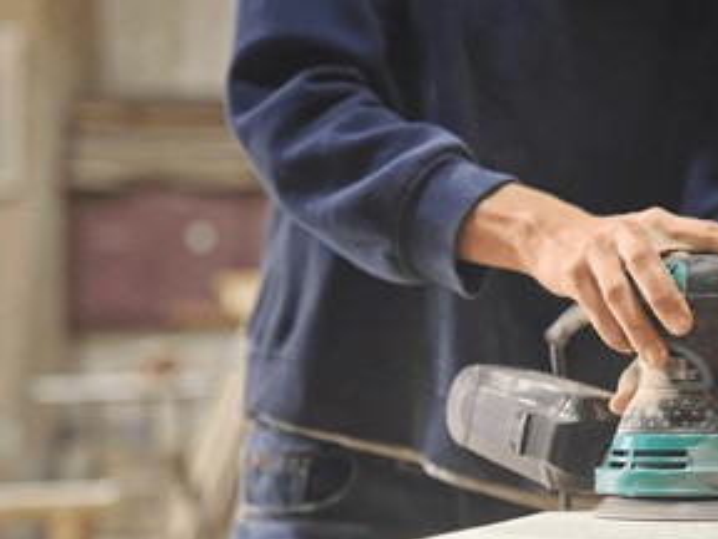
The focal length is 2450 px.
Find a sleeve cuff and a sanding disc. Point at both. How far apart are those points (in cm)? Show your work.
Sleeve cuff: pixel (447, 223), depth ≈ 158.8 cm
Sanding disc: pixel (694, 510), depth ≈ 151.5 cm
Gap in the image plane ≈ 24.0 cm
Depth gap = 158.8 - 151.5 = 7.3 cm
Distance = √(gap in the image plane² + depth gap²) = √(24.0² + 7.3²) = 25.1 cm
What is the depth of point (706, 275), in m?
1.485
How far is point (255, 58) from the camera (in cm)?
171.2
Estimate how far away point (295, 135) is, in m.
1.679
